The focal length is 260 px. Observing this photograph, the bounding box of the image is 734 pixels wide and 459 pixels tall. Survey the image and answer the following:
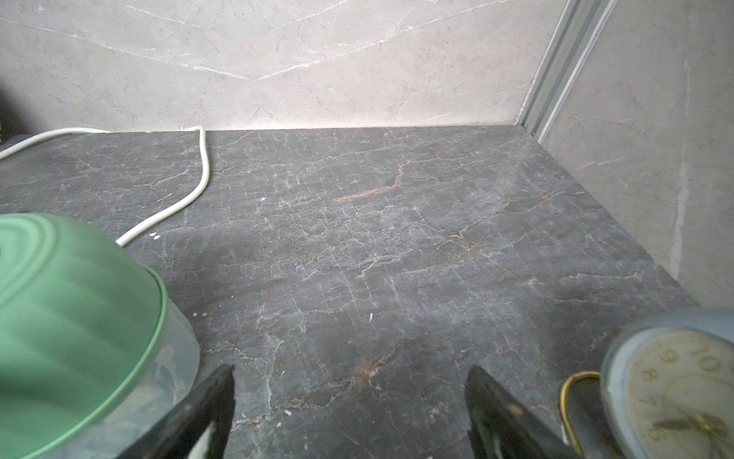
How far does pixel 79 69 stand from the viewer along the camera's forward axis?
0.367 m

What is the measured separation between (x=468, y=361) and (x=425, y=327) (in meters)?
0.033

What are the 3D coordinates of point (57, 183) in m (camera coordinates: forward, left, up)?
(0.312, 0.361, 0.053)

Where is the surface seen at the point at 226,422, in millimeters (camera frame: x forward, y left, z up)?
(78, 39, -55)

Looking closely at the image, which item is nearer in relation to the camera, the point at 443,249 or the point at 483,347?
the point at 483,347

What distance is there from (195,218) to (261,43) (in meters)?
0.246

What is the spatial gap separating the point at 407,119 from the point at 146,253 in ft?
1.279

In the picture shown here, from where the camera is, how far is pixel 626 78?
1.013 feet

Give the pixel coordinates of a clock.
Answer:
(676, 390)

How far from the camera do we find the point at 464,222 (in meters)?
0.258

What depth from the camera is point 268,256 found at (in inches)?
9.18

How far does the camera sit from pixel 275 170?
0.322m

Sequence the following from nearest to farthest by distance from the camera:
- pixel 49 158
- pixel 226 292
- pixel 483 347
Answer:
1. pixel 483 347
2. pixel 226 292
3. pixel 49 158

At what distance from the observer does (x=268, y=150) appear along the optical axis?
35.5 centimetres

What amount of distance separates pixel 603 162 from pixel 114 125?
72.9 centimetres

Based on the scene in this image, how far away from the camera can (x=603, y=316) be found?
0.628ft

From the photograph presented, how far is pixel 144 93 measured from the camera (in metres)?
0.389

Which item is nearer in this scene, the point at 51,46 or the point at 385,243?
the point at 385,243
